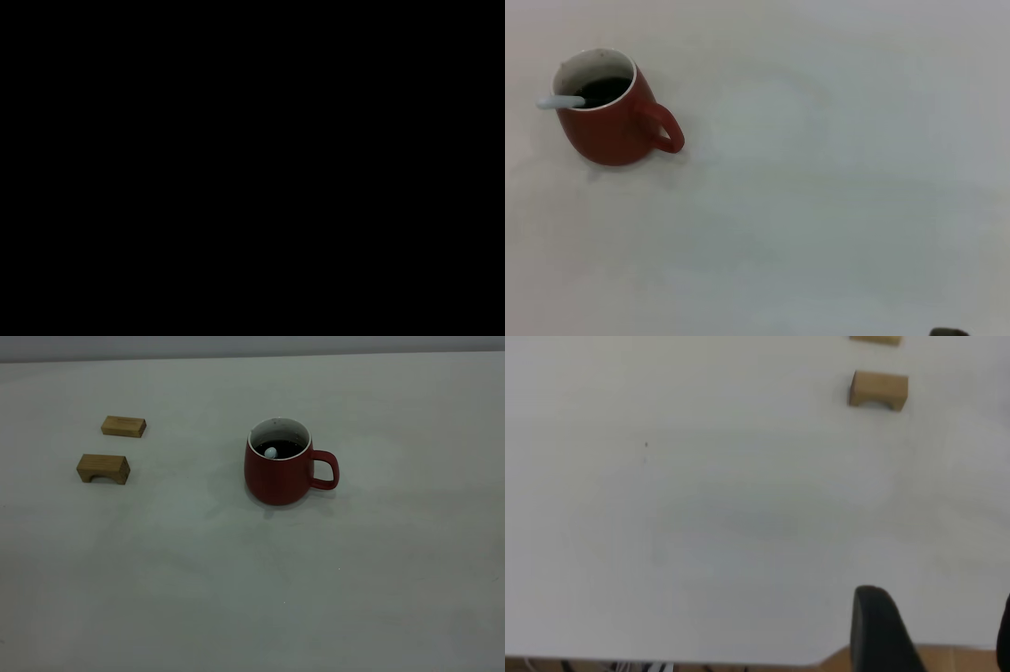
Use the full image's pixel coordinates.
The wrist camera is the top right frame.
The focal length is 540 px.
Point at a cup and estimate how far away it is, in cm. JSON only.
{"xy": [613, 134], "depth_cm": 52.2}
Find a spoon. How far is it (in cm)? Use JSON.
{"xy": [558, 102], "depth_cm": 49.1}
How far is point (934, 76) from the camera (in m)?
0.641
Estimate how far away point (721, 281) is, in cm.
51.1
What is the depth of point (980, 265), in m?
0.523
